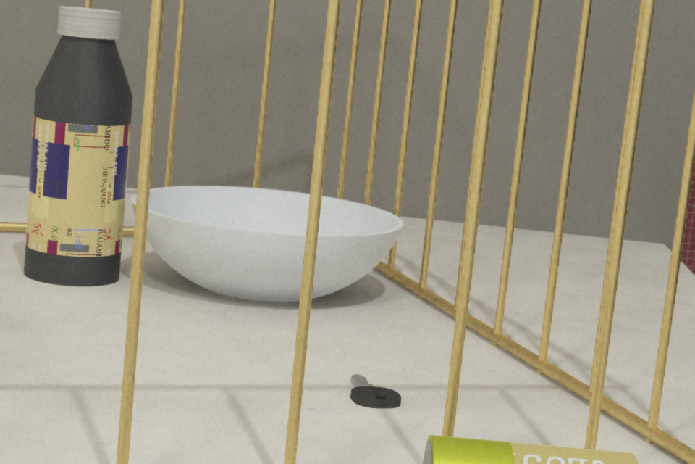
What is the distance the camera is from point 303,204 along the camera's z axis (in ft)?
2.719

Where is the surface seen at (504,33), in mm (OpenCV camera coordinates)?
(108, -135, 1023)

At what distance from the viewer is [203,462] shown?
0.498 metres

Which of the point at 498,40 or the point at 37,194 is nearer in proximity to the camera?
the point at 498,40

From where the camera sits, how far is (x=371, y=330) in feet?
2.309

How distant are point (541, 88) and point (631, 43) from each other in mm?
68

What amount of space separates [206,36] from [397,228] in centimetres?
33.5

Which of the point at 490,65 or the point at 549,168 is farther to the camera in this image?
the point at 549,168

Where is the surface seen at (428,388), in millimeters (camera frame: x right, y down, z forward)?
(33, 64, 614)

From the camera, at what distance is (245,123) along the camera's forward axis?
1039 mm

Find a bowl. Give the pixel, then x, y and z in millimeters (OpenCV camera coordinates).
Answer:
(263, 253), at (-39, 10, 703)

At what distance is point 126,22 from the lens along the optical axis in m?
1.031

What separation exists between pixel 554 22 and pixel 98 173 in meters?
0.410

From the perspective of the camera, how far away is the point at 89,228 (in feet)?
2.393

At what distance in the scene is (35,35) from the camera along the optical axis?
1034 millimetres

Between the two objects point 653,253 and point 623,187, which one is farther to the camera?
point 653,253

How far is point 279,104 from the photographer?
103.6 centimetres

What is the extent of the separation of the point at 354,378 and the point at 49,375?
12.2 cm
